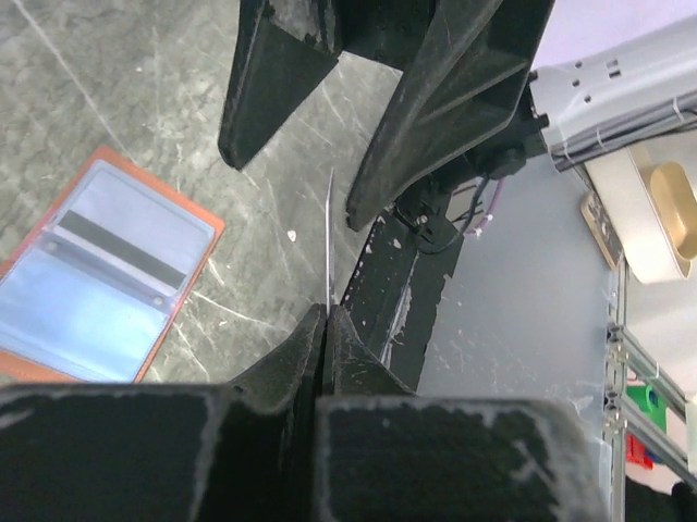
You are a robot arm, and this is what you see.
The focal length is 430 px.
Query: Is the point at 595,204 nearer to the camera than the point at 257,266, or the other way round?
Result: the point at 257,266
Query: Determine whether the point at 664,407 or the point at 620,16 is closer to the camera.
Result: the point at 620,16
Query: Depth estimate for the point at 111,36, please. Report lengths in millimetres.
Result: 331 millimetres
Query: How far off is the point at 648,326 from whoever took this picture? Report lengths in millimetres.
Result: 1379 millimetres
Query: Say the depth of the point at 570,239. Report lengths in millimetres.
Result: 725 millimetres
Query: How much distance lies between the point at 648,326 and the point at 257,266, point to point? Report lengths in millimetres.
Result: 1483 millimetres
